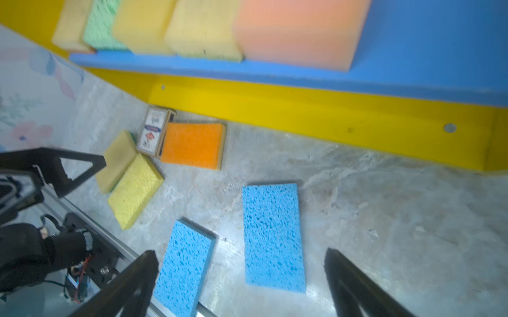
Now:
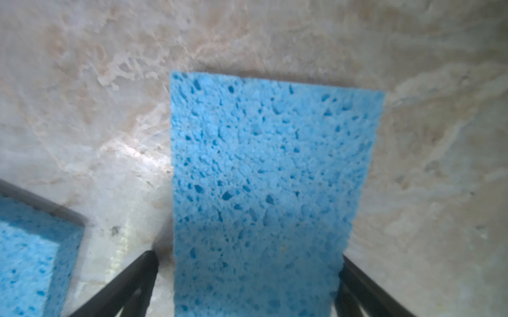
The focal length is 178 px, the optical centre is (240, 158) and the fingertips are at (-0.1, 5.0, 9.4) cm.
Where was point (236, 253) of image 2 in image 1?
[263, 240]
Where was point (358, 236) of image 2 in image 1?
[315, 237]
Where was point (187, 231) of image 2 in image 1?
[247, 232]
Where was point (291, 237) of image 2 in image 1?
[279, 232]
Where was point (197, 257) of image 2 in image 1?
[251, 242]
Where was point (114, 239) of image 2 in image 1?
[225, 243]
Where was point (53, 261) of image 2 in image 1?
[209, 247]
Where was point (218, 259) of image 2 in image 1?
[257, 242]
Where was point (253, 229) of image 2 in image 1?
[267, 230]
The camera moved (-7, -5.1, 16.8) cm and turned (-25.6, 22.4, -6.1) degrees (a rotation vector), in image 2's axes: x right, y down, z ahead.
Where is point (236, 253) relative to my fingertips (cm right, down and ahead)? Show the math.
Match in image 1: (263, 240)
Lens distortion: small, but non-square pixels can throw off triangulation
Depth ≈ 7.8 cm
Right of the camera ≈ -0.2 cm
Down from the camera ≈ 3.9 cm
Offset = (right, down, depth) − fingertips = (-0.2, 3.9, 7.8) − (-0.1, 5.0, 9.4) = (-0.1, -1.1, -1.6) cm
Between the fingers? maybe
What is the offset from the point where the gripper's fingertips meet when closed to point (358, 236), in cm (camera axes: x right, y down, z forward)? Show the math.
Match in image 1: (315, 237)
Lens distortion: small
Without the rotation = (315, 237) rotated by (25.6, -22.4, 6.1) degrees = (234, 153)
Parallax in x = 234 − 358 = -124 px
Pixels from centre = 234 − 240 = -6 px
Depth = (focal length × move right − pixels from centre × move ahead) ÷ parallax = (178 × (-7) − (-6) × 16.8) ÷ (-124) = (-1246 − (-100.8)) ÷ (-124) = -1145.2 ÷ (-124) = 9.2 cm
Right of the camera ≈ 6.2 cm
Down from the camera ≈ 3.8 cm
Offset = (right, down, depth) − fingertips = (6.2, 3.8, 9.2) − (-0.1, 5.0, 9.4) = (6.3, -1.2, -0.2) cm
Between the fingers? no
